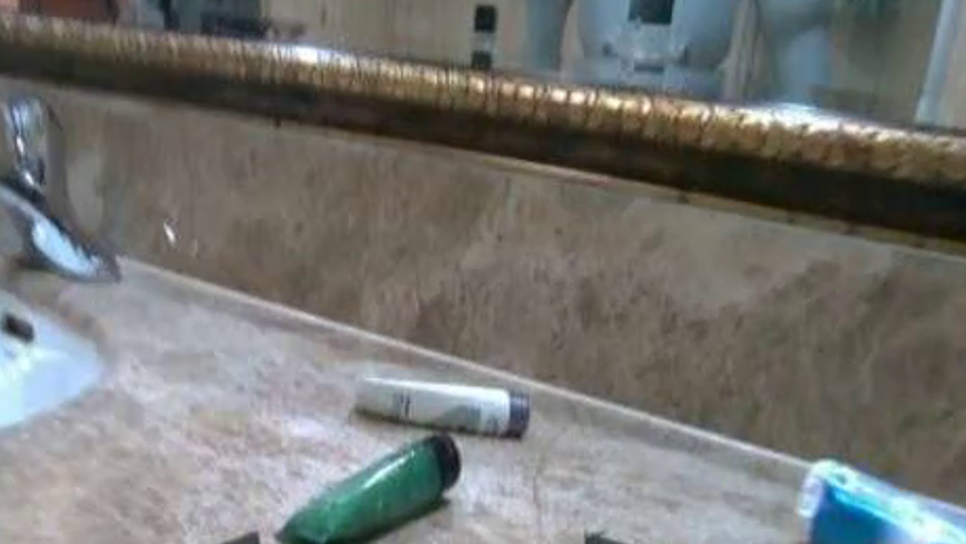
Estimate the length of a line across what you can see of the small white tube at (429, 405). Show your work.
Physical size ≈ 11.1 cm
Endpoints: (358, 397), (527, 416)
Size in pixels = √((527 - 358)² + (416 - 397)²) = 170 px
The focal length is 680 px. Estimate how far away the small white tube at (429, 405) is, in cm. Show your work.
Depth = focal length · physical size / size in pixels = 680 · 11.1 / 170 = 44.4 cm
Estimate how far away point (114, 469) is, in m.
0.349
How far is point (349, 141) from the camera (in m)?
0.595
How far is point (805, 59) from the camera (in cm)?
114.1
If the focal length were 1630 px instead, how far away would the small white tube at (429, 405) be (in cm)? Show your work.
Depth = focal length · physical size / size in pixels = 1630 · 11.1 / 170 = 106.4 cm
